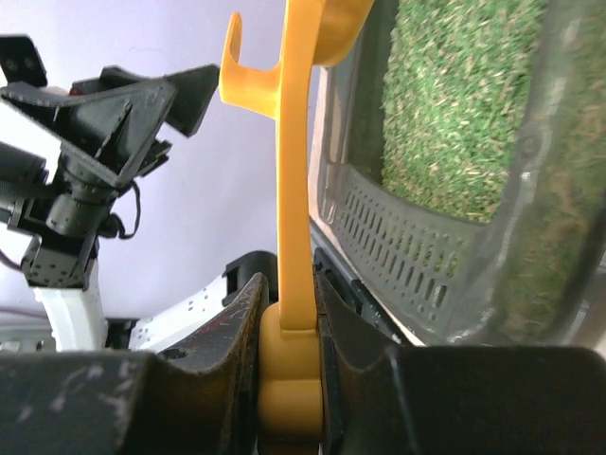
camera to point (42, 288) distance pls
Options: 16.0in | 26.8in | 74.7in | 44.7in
16.0in
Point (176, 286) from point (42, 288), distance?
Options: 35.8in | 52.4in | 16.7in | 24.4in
16.7in
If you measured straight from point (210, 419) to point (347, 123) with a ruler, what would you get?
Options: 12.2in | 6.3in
12.2in
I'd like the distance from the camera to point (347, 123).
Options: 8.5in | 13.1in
13.1in
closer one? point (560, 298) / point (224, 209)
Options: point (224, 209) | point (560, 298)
point (560, 298)
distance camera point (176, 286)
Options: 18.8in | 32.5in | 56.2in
32.5in
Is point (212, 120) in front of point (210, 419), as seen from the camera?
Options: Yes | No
No
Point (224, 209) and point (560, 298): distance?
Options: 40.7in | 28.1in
28.1in
